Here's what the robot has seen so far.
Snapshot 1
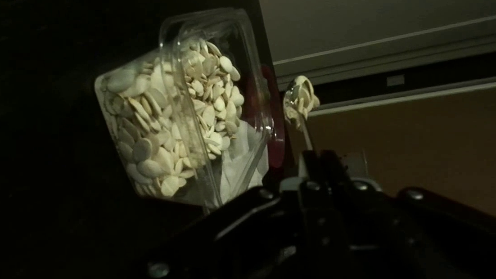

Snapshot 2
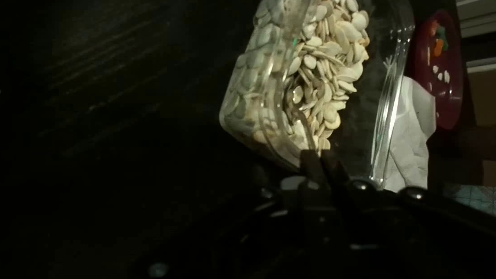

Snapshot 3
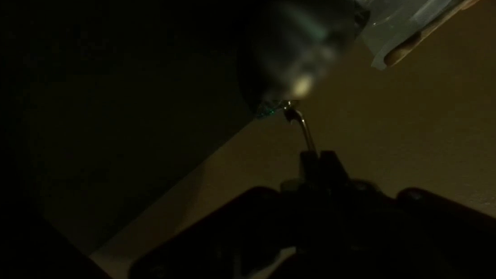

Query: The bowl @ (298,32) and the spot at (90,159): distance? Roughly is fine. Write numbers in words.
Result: Twenty centimetres
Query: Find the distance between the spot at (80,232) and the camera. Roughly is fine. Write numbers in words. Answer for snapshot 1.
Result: Nineteen centimetres
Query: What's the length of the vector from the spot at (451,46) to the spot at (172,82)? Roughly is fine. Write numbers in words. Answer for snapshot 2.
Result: Fifty-five centimetres
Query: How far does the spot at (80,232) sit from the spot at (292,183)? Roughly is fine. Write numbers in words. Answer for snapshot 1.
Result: Thirteen centimetres
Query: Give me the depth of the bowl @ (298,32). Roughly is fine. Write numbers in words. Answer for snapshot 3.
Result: Twenty-two centimetres
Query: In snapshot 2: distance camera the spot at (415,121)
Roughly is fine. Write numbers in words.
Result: Forty-five centimetres
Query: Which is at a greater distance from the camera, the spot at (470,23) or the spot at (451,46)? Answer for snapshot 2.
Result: The spot at (470,23)
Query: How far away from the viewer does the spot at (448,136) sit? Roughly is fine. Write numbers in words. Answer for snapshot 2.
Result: Fifty-eight centimetres
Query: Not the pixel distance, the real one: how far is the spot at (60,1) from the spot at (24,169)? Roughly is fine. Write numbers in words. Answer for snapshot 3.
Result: Fourteen centimetres
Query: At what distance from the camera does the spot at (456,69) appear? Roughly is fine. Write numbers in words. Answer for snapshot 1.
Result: Two hundred twenty-two centimetres
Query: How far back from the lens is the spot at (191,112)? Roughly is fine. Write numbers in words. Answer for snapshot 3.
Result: Thirty-five centimetres
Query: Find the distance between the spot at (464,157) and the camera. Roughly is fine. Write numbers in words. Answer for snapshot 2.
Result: Sixty-four centimetres
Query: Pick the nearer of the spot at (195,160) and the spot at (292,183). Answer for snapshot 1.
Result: The spot at (292,183)
